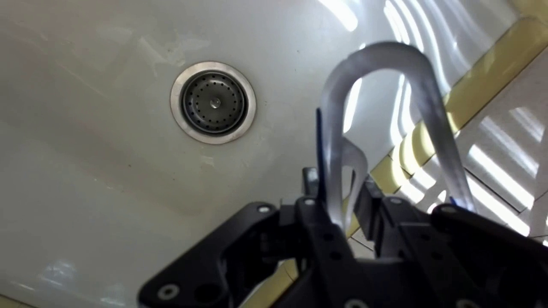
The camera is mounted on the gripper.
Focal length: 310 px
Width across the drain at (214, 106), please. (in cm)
10.9
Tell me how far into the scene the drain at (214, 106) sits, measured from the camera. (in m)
0.419
